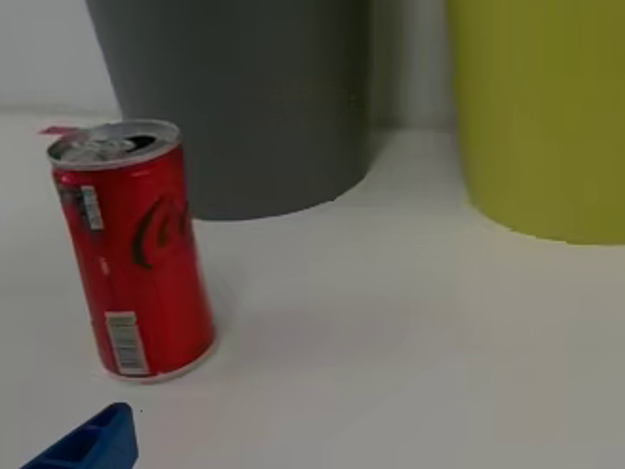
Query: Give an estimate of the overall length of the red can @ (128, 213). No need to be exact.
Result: 0.11m
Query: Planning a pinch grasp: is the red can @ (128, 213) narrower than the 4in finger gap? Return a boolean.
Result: true
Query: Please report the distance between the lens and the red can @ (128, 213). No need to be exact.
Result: 0.29m
